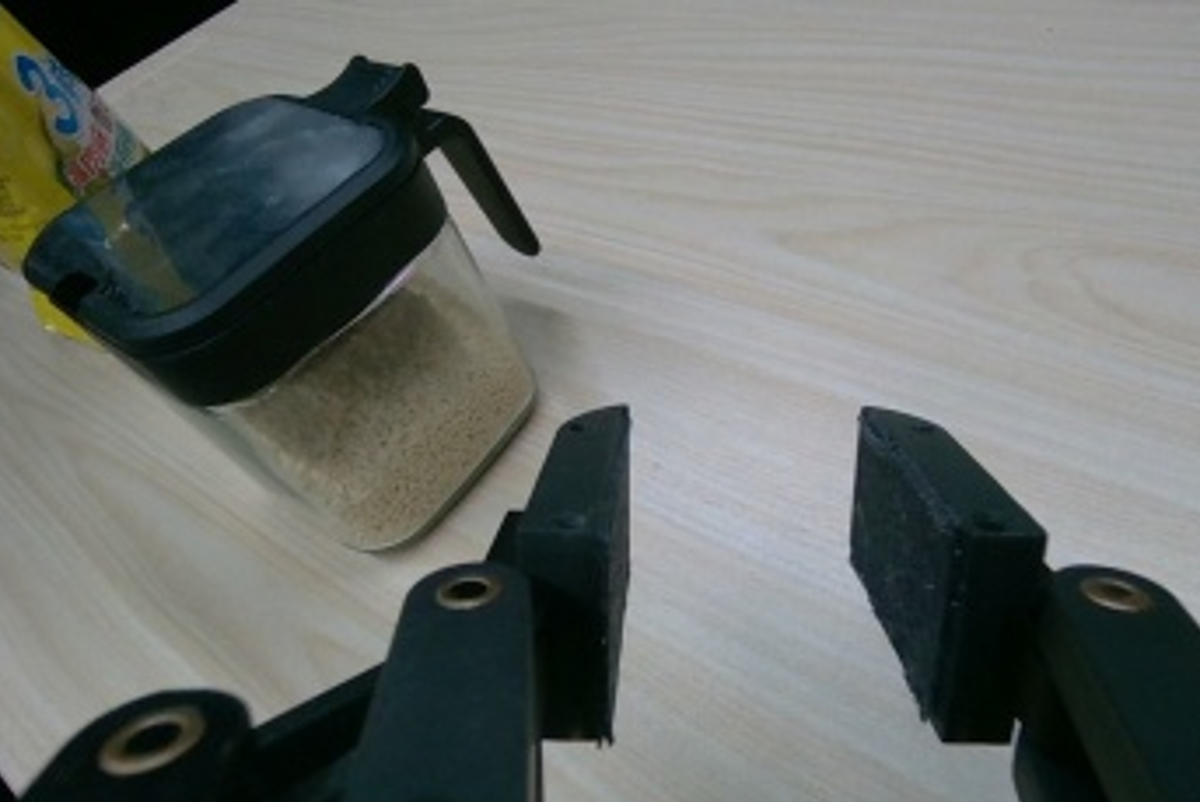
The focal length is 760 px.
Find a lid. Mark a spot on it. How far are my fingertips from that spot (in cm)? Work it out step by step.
Where the fingertips would meet: pixel (737, 463), depth ≈ 11.2 cm
Lid: pixel (218, 260), depth ≈ 14.6 cm
Ahead = object depth − fingertip depth = 14.6 − 11.2 = 3.4 cm
Right of the fingertips ≈ -9.7 cm
Down from the fingertips ≈ -3.7 cm
Straight-line distance = √(ahead² + right² + down²) = √(3.4² + (-9.7)² + (-3.7)²) = 10.9 cm
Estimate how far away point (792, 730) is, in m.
0.156
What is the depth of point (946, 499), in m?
0.076
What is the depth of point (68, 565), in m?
0.230
